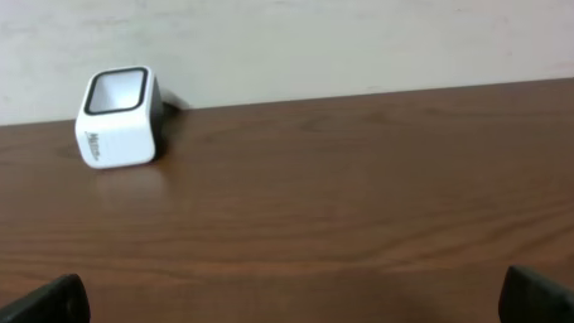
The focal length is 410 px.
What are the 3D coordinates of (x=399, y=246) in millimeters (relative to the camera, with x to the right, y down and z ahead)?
(90, 68, 326)

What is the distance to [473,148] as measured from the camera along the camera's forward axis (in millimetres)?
436

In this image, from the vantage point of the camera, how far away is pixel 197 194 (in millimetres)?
422

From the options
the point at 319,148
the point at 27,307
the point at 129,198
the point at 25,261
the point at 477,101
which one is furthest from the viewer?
the point at 477,101

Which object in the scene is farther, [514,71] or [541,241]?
[514,71]

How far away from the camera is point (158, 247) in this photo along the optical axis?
358 millimetres

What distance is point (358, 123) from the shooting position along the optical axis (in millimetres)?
517

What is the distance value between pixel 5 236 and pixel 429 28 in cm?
54.9

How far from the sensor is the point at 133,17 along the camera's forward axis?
54.7cm

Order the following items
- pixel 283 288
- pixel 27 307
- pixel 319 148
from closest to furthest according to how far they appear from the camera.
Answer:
1. pixel 27 307
2. pixel 283 288
3. pixel 319 148

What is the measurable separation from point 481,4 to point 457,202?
0.308 m

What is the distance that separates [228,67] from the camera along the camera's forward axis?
580 mm

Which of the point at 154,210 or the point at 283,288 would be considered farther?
the point at 154,210

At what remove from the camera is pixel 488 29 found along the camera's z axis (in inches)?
21.36

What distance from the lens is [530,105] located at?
0.506 meters

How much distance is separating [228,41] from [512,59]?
1.288 ft

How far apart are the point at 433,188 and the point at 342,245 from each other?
0.114 m

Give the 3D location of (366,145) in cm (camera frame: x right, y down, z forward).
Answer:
(9.0, -1.8, 46.6)

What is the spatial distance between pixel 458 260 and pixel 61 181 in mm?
431

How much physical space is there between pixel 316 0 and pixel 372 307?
39.8cm

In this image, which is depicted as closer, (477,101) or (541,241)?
(541,241)

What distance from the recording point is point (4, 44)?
57.0 cm

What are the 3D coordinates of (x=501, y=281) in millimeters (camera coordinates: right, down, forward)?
(150, 84, 285)
